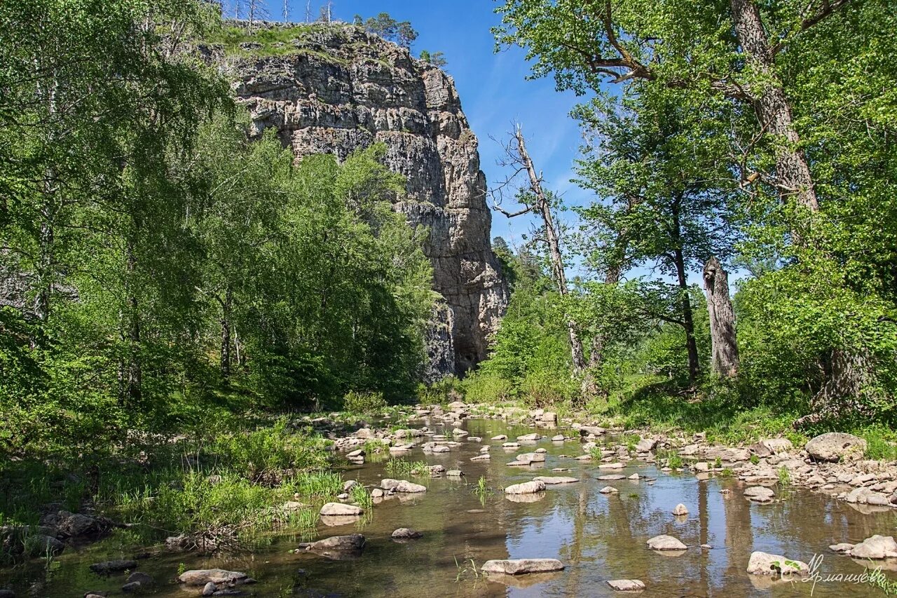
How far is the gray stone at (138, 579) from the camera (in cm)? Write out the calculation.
Edges: (127, 577), (153, 582)
Real size ≈ 28.8 cm
Size in the image = √((153 − 127)² + (582 − 577)²) = 26 px
Focal length ≈ 570 px
Depth = focal length × real size / size in the image = 570 × 28.8 / 26 = 631.4 cm
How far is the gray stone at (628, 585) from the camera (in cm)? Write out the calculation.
Edges: (607, 585), (645, 585)
Real size ≈ 37.4 cm
Size in the image = 645 − 607 = 38 px
Depth = focal length × real size / size in the image = 570 × 37.4 / 38 = 561.0 cm
